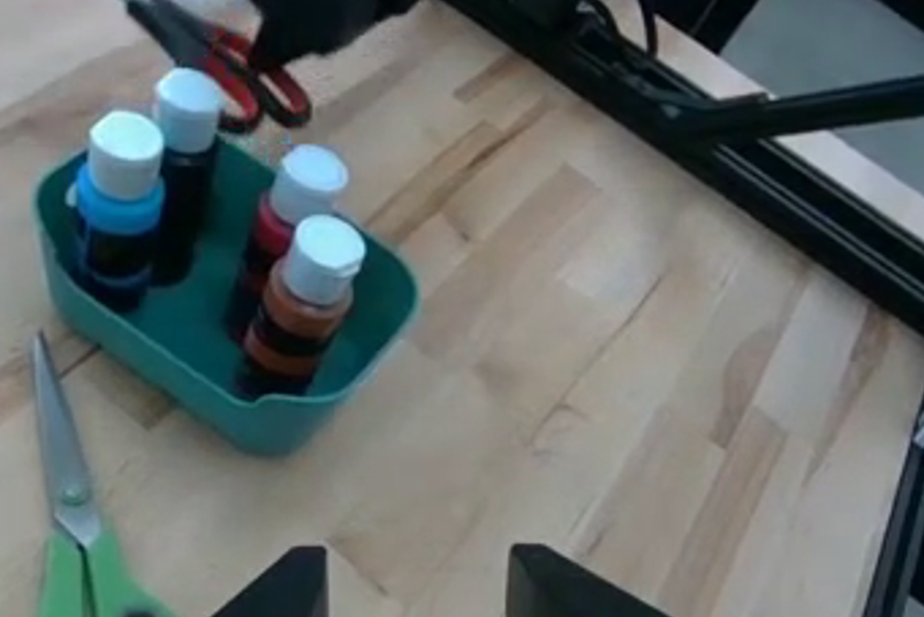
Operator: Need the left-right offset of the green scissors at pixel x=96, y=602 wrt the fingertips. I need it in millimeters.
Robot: 101 mm left
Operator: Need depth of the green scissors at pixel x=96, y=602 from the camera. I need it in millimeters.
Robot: 322 mm
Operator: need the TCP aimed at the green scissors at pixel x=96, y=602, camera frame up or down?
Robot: down
